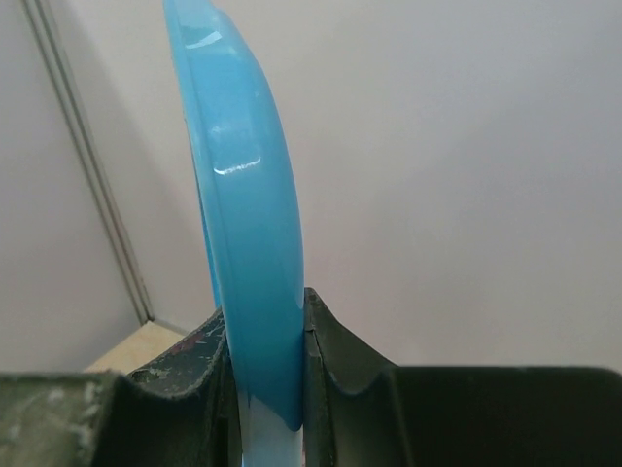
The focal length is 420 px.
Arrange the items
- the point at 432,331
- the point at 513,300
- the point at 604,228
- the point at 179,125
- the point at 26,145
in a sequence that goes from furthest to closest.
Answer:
1. the point at 26,145
2. the point at 179,125
3. the point at 432,331
4. the point at 513,300
5. the point at 604,228

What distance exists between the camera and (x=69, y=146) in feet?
2.635

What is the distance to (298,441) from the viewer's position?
0.106 metres

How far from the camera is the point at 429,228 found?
0.537 metres

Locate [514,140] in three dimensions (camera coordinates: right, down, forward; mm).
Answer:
(210, -96, 443)

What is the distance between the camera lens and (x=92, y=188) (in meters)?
0.854

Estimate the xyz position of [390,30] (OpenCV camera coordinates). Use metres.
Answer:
(0.085, -0.218, 0.456)

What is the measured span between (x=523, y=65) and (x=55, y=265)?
2.803ft

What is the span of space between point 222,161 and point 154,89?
0.681m

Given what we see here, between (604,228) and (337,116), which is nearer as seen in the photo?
(604,228)

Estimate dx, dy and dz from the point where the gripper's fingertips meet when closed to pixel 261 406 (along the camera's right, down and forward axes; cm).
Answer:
(0.0, 1.9, -5.0)

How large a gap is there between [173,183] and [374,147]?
16.01 inches

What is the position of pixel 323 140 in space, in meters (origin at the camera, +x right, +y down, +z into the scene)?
(0.015, -0.123, 0.559)

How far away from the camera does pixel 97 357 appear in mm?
928

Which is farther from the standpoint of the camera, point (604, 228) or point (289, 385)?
point (604, 228)

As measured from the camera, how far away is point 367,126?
51.9 cm

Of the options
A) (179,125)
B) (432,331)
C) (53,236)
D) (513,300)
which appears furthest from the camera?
(53,236)

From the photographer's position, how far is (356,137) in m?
0.532

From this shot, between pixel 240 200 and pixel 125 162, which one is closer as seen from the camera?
pixel 240 200

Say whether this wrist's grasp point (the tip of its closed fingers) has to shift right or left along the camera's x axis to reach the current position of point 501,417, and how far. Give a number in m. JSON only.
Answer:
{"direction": "right", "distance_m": 0.026}

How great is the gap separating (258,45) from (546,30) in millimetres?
328

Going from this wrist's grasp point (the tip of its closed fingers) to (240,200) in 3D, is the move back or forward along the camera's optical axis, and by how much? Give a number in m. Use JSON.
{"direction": "back", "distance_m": 0.064}

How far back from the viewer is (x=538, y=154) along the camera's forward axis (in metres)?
0.437

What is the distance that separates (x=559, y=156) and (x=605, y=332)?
0.694 ft

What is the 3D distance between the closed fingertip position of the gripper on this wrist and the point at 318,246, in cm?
49.9

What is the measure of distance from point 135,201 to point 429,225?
1.975ft

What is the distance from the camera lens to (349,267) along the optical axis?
634 mm
